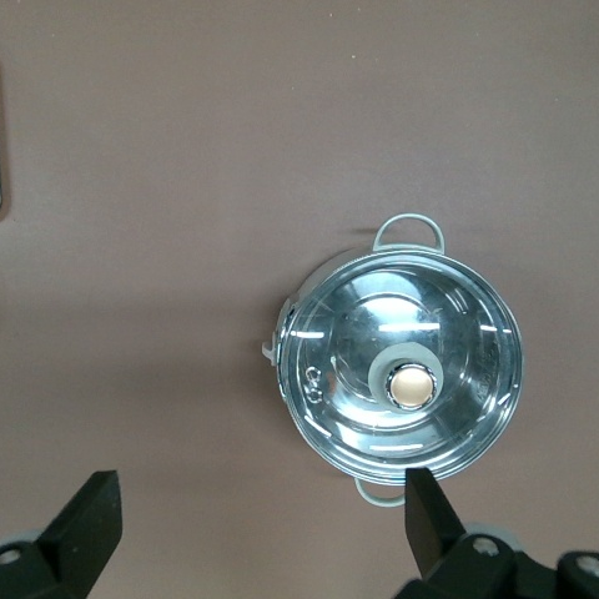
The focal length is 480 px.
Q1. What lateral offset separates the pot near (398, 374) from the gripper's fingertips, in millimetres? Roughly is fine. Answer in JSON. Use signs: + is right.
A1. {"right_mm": 107}

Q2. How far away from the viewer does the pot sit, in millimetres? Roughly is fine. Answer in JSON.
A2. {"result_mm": 435}

